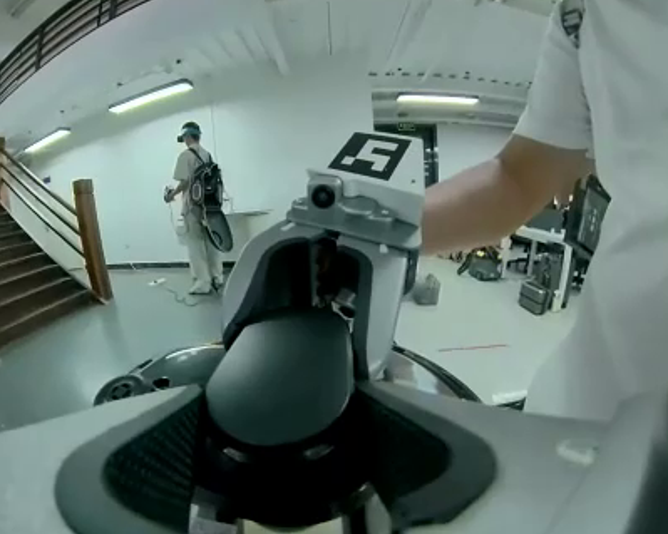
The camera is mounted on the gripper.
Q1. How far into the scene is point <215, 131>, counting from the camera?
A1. 107.2 inches.

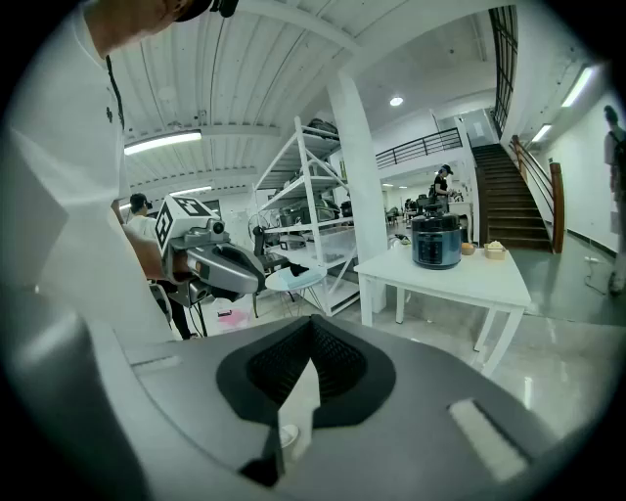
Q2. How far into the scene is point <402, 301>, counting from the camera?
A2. 46.1 inches.

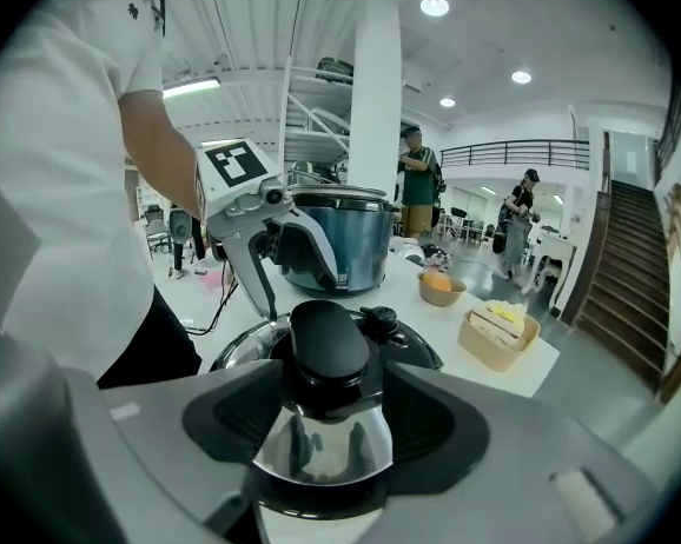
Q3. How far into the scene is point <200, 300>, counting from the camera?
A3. 61.0 inches.

